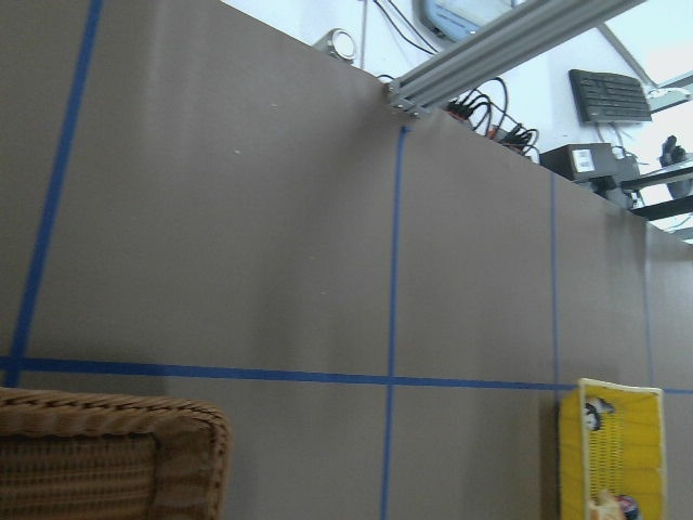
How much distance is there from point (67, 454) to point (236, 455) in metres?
0.153

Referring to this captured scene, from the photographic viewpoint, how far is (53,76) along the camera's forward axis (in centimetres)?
47.4

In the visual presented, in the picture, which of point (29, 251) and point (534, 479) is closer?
point (29, 251)

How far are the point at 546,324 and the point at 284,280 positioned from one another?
0.535 meters

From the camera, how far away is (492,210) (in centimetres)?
88.9

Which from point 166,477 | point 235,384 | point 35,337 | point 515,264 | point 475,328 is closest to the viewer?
point 35,337

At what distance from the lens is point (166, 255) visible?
52.4 cm

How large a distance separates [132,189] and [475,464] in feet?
1.885

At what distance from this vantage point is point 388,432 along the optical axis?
666mm

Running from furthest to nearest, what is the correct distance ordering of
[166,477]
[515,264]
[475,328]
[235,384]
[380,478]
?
[515,264], [475,328], [380,478], [235,384], [166,477]

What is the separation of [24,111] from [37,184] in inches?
2.59

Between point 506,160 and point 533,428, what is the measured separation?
0.460 meters

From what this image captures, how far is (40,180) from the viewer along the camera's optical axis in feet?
1.500

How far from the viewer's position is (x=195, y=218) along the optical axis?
552mm

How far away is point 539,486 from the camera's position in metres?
0.855

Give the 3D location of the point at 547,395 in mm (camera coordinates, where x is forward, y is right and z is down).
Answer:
(912, 274, 232)

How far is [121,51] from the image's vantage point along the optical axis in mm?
521

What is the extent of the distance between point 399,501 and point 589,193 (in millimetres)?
785

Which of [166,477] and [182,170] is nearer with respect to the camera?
[166,477]

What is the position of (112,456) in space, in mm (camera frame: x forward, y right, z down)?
(459, -241, 170)

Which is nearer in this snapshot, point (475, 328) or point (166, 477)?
point (166, 477)

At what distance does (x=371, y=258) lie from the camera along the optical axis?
70.7cm

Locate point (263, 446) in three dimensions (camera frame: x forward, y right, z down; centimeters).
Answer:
(55.9, -13.2, 19.6)
